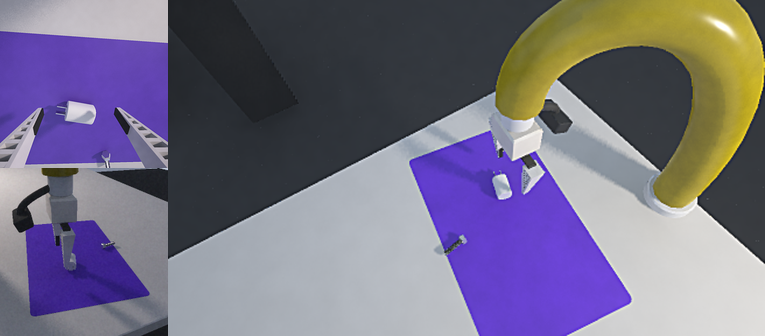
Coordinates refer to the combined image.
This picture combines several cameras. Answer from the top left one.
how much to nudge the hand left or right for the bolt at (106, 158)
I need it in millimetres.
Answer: For the bolt at (106, 158): 60 mm right.
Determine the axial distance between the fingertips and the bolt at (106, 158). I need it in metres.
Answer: Close to 0.026 m.
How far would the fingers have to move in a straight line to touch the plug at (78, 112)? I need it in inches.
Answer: 0.8 in.
